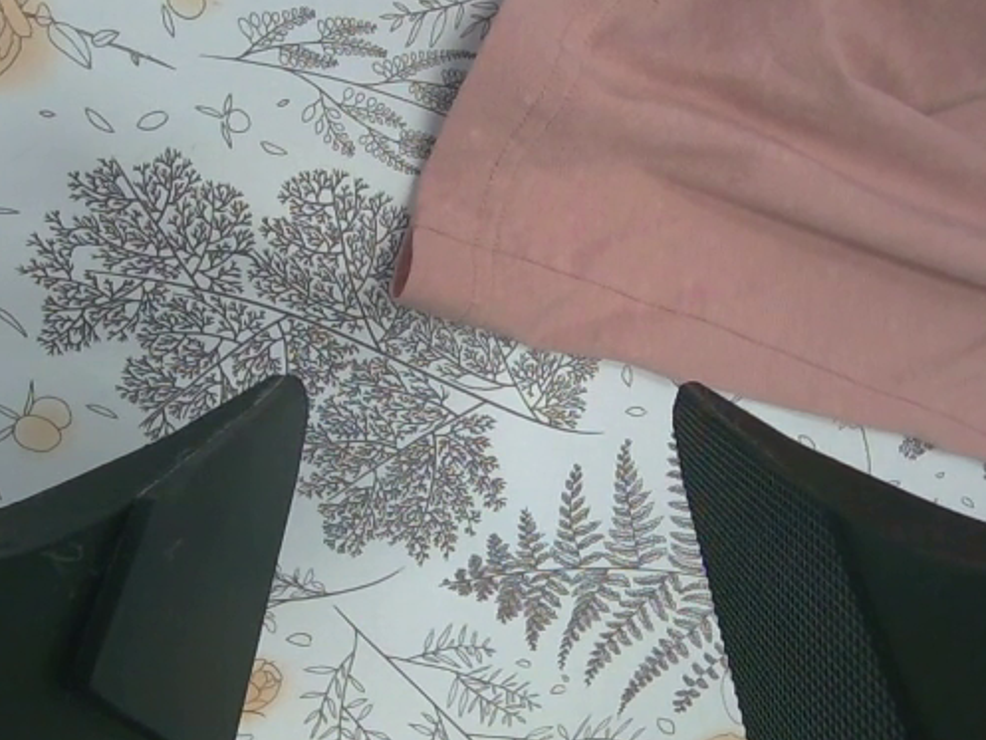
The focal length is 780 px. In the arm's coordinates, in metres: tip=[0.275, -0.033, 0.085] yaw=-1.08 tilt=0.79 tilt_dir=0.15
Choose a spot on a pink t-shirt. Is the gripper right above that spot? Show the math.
Pink t-shirt: pixel (790, 139)
Spot straight below the gripper: (405, 335)
Offset right in the picture ≈ 0.122 m
Offset up in the picture ≈ 0.056 m
Picture right, in the arm's axes = (cos(yaw), sin(yaw)) = (cos(-1.08), sin(-1.08)) = (0.471, -0.882)
Picture up, in the arm's axes = (-sin(yaw), cos(yaw)) = (0.882, 0.471)
Move = offset right × picture right + offset up × picture up = 0.122 × (0.471, -0.882) + 0.056 × (0.882, 0.471) = (0.107, -0.081) m
Target = tip + move = (0.275, -0.033) + (0.107, -0.081) = (0.382, -0.114) m
Distance to move = √(0.107² + (-0.081)²) = 0.134 m
Lined up (within 0.02 m)? 0.134 ≥ 0.02, so no
